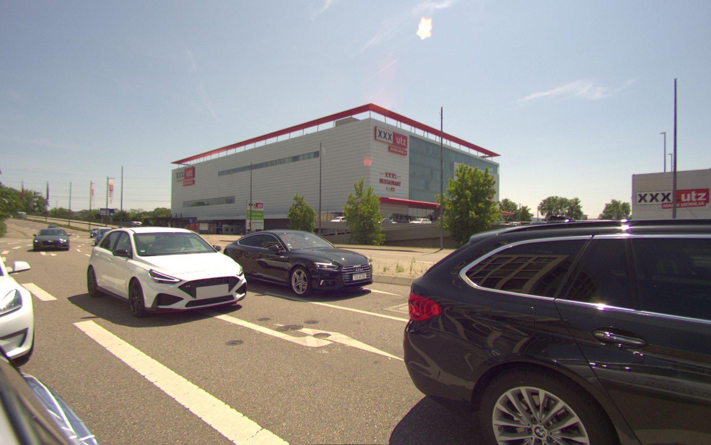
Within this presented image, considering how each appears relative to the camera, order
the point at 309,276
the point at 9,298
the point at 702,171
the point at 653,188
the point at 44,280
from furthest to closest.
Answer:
the point at 653,188
the point at 702,171
the point at 44,280
the point at 309,276
the point at 9,298

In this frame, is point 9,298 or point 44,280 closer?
point 9,298

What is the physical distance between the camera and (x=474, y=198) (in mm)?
34007

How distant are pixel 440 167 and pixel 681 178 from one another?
18.0 m

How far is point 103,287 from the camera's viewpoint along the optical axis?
287 inches

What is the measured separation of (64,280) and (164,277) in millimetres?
6990

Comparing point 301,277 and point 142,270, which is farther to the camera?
point 301,277

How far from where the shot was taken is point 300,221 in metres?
51.3

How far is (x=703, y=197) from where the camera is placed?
27.3 metres

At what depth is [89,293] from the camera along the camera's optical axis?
25.6ft

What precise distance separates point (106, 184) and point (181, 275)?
8270 cm

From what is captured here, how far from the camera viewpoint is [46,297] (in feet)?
25.7

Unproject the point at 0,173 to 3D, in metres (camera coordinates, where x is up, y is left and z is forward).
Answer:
(7.20, 54.33, 57.51)

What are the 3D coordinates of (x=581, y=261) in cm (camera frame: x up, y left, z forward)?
(-21, -125, 200)

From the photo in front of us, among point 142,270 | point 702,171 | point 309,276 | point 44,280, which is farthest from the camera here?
point 702,171

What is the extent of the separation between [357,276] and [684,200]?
107ft

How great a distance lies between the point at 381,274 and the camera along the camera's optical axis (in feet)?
33.0

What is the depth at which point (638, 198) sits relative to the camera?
1185 inches

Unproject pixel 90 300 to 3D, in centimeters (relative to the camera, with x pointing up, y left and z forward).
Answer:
(-157, 528, 752)

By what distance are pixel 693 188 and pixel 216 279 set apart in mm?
35317

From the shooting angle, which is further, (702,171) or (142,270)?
(702,171)

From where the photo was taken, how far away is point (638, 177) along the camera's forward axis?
98.9ft

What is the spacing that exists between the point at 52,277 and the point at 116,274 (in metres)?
6.86
